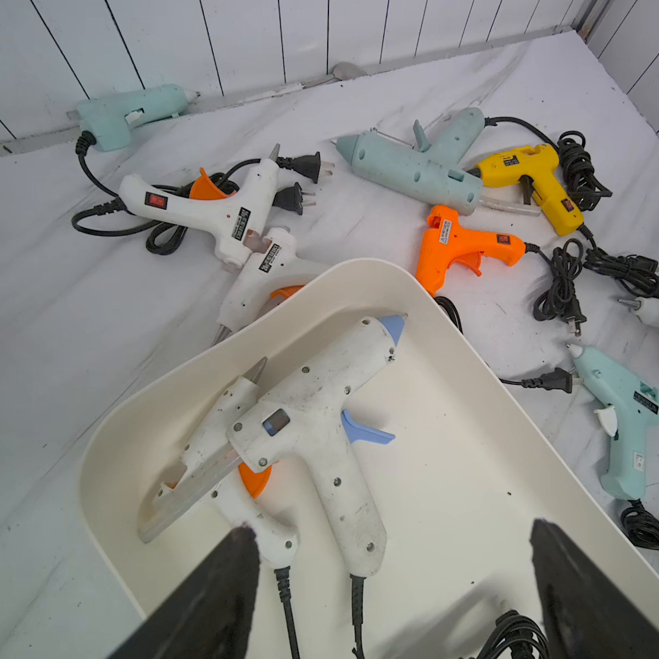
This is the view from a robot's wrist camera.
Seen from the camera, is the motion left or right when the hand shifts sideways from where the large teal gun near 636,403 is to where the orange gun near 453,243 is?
Left.
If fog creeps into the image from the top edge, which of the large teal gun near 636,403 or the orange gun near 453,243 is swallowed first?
The orange gun.
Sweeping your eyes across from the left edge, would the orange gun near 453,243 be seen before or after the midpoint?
After.
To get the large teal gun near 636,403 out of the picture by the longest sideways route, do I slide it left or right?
Left.
